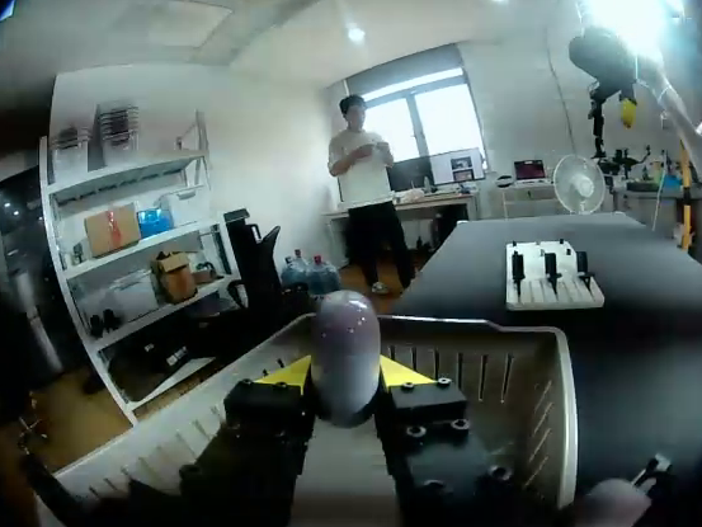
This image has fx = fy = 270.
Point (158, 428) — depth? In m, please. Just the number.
0.13
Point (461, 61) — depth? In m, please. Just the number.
2.22
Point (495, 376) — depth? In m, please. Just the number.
0.17
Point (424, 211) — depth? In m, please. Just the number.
3.07
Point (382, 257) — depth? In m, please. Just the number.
3.44
